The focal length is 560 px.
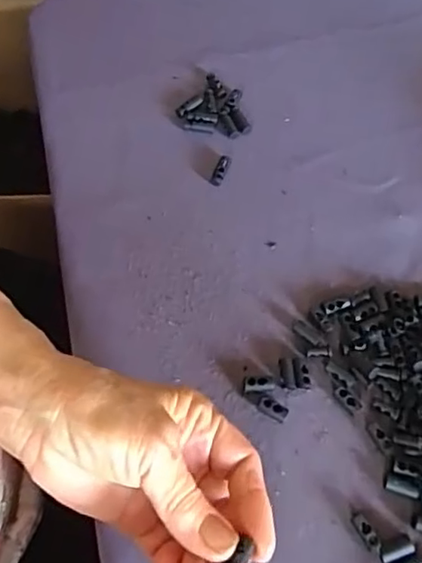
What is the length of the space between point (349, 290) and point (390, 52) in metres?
0.246

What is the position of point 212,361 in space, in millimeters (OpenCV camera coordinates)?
(1, 47, 370)

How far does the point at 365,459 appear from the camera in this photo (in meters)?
0.351

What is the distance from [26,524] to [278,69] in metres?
0.394

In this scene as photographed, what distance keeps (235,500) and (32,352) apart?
0.116 metres

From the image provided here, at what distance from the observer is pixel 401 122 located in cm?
45.6

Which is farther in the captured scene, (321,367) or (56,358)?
(321,367)

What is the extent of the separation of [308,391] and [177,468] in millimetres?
124

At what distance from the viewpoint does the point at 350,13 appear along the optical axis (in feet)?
1.663

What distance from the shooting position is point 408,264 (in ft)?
1.315

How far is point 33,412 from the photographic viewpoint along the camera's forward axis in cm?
26.6

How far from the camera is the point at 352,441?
0.354m

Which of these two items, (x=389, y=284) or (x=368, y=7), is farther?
(x=368, y=7)

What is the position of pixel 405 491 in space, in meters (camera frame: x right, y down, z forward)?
(0.109, 0.113, 0.341)

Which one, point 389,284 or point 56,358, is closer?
point 56,358

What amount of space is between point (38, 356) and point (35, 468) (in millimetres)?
48

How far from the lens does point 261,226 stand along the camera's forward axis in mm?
409

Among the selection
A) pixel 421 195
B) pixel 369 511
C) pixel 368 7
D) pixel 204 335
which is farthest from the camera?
pixel 368 7

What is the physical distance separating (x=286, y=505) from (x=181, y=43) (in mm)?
368

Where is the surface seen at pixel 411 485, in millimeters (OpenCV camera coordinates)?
(113, 110, 341)

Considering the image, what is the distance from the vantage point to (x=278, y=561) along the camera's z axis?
0.329 metres

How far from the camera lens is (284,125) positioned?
44.9 cm

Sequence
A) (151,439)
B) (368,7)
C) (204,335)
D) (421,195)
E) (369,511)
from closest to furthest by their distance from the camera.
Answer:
(151,439)
(369,511)
(204,335)
(421,195)
(368,7)
